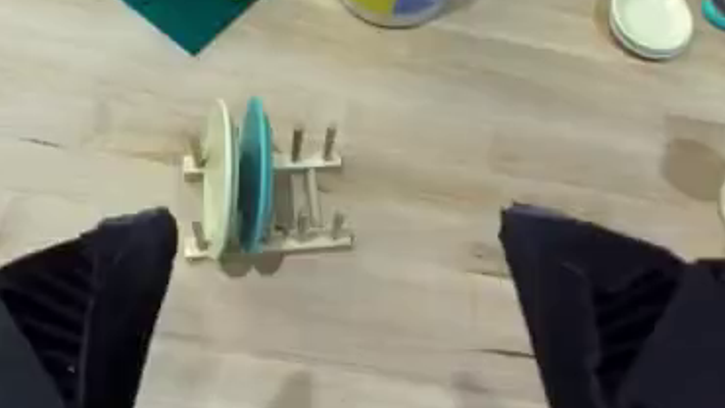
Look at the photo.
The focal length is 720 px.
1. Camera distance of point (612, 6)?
0.668 metres
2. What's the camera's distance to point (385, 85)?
0.628 metres
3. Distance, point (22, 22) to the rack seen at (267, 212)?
0.309 metres
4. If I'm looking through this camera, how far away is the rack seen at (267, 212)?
0.469 metres
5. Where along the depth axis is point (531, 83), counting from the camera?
0.651 metres
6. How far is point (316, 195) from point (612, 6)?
0.335 metres
